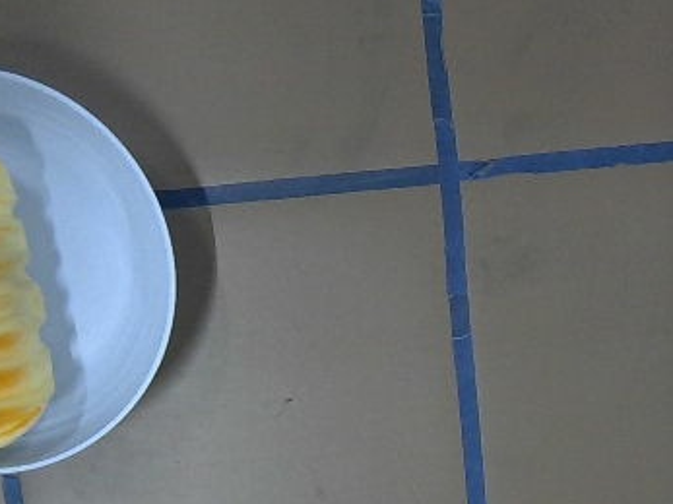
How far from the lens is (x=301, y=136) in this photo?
465 mm

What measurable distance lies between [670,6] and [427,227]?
0.161m

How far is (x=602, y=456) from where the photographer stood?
0.457 metres

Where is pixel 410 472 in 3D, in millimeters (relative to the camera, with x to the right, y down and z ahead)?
(39, 116, 469)

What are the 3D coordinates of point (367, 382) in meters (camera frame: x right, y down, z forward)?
(0.016, 0.068, 0.469)

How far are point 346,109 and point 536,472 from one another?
21.2 centimetres

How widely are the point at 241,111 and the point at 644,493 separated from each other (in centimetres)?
28.8

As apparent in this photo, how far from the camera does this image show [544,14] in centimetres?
44.6

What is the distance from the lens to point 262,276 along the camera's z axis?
0.472 metres

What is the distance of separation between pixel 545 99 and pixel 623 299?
109 mm

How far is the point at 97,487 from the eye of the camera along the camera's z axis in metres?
0.490

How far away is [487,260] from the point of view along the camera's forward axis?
45.7 centimetres

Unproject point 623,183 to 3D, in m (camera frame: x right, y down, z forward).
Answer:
(0.144, -0.035, 0.447)

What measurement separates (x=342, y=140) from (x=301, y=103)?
0.089ft

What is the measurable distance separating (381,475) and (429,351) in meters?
0.072

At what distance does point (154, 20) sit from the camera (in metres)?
0.470

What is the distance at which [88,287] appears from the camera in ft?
1.579

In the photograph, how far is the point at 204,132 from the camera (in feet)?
1.545
